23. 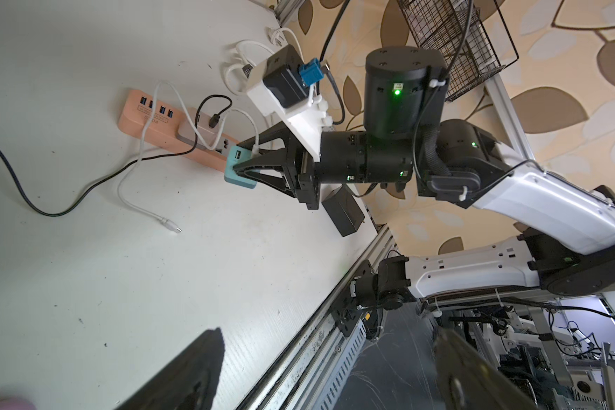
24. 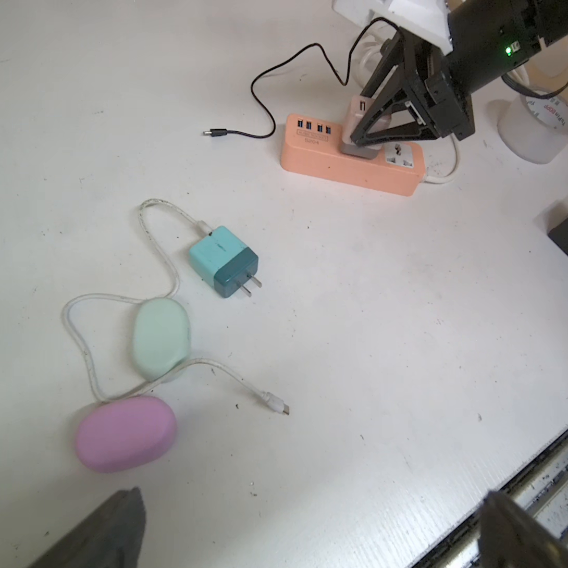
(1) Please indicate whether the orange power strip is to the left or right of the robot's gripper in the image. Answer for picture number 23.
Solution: left
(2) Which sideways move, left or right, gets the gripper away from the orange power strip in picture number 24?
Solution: left
